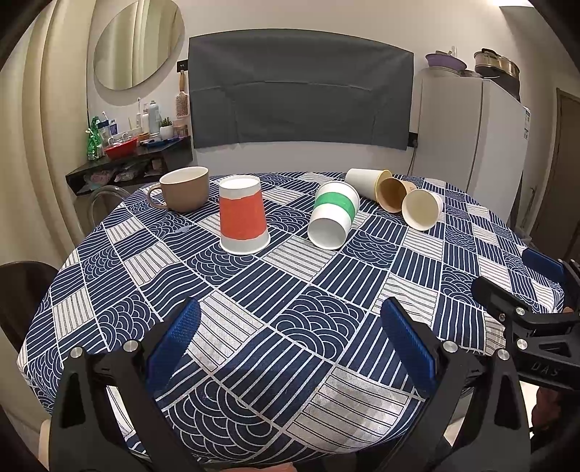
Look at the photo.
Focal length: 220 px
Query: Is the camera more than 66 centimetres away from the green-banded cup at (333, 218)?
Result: no
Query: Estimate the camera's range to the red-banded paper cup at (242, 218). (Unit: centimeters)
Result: 27.5 centimetres
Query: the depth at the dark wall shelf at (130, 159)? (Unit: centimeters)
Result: 73.6 centimetres
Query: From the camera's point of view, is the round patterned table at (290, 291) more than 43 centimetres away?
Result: no
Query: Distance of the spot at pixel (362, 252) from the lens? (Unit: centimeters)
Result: 30.4 centimetres
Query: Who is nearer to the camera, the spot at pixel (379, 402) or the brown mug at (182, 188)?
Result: the spot at pixel (379, 402)
